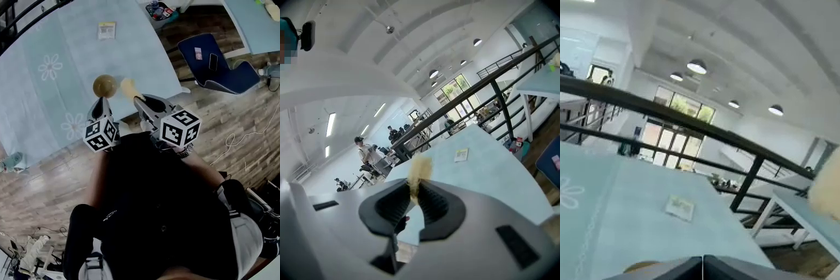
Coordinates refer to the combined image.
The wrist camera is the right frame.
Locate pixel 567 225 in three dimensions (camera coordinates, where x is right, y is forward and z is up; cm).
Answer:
(-27.3, 23.9, -15.8)

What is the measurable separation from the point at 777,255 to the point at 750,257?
1.73 metres

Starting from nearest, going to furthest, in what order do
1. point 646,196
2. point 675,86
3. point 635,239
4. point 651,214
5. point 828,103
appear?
point 635,239
point 651,214
point 646,196
point 828,103
point 675,86

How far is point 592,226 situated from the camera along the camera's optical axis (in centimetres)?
26.8

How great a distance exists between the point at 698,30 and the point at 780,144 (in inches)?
185.62

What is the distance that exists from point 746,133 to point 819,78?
362.6cm

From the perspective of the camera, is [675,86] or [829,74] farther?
[675,86]

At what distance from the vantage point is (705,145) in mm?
7252

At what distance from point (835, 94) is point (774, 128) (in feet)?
8.29

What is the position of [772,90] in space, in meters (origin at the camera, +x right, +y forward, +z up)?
(2.863, 6.302, 2.091)

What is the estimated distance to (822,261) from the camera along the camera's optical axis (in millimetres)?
1610

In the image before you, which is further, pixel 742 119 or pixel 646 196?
pixel 742 119

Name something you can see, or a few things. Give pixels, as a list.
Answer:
- bowl (641, 265)

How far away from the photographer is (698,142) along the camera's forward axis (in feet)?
23.65

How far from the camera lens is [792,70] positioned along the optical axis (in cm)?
450.8

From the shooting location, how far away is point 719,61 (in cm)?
578.7

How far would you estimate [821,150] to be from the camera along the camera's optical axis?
494.8 centimetres

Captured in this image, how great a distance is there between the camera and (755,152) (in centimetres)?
112.5
